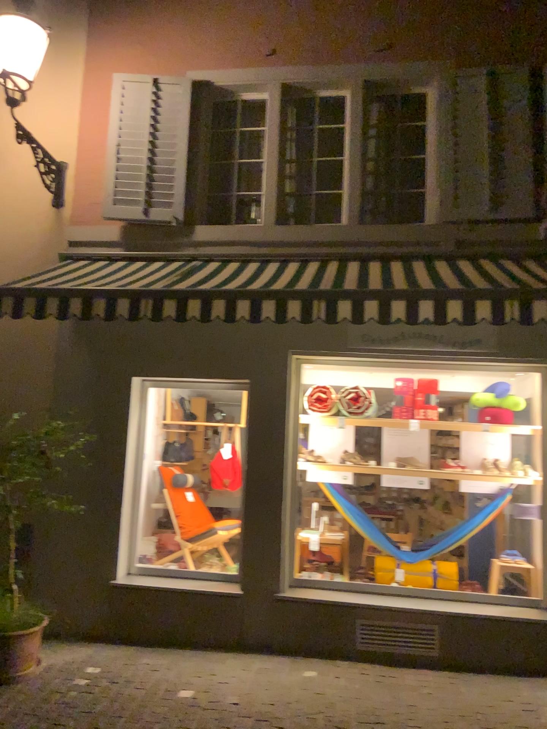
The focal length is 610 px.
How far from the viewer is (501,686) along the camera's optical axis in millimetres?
4305

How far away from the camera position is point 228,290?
416 cm

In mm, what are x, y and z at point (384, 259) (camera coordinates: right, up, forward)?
(831, 722, 4488)

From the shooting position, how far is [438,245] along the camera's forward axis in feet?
15.6

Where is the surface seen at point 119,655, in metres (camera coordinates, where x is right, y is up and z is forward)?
(-1.15, -2.25, 4.56)

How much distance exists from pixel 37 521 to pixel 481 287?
364 cm

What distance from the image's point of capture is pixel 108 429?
498cm

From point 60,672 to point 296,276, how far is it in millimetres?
3238

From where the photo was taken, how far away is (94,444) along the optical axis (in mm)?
4938

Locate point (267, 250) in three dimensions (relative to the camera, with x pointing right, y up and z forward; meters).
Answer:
(-0.04, 0.85, 4.86)

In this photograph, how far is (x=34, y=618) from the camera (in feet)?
14.1

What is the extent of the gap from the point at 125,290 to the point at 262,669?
9.57 ft

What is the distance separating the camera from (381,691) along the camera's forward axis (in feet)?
13.2

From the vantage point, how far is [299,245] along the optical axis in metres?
4.98

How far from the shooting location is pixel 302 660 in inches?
186
